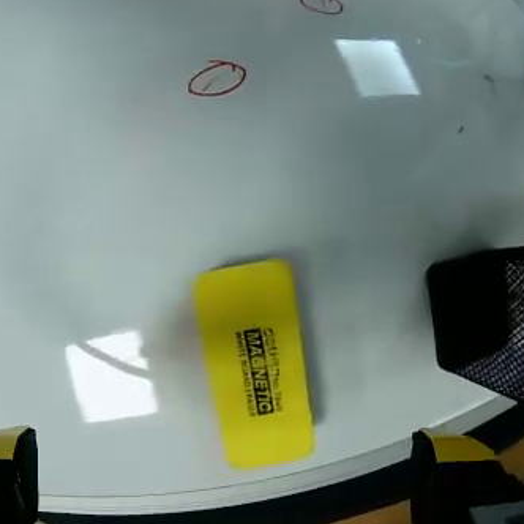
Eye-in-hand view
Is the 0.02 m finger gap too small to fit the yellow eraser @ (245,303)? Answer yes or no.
Yes
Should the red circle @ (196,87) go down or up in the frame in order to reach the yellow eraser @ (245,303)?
Down
